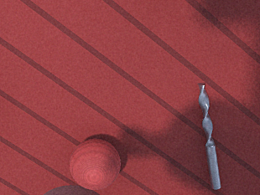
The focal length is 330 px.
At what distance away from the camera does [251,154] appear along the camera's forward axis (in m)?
0.303

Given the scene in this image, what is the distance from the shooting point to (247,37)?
0.886ft

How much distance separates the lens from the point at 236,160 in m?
0.304

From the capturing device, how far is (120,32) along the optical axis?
0.862 ft

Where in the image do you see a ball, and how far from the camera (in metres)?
(95, 164), 0.253 metres

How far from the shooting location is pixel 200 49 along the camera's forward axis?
0.271 meters

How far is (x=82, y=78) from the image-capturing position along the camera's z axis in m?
0.272

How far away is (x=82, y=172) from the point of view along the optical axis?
0.254 m
